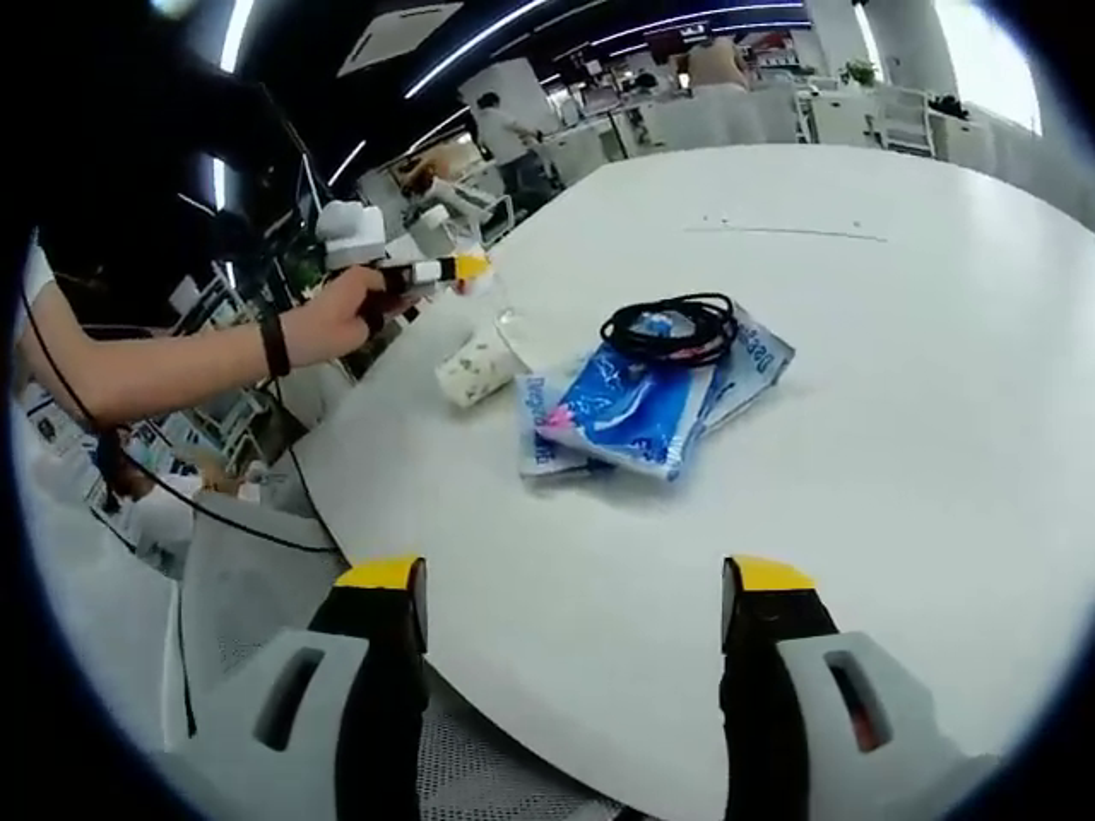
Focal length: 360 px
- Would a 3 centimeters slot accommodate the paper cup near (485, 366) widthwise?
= no
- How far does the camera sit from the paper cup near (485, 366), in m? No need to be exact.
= 0.33
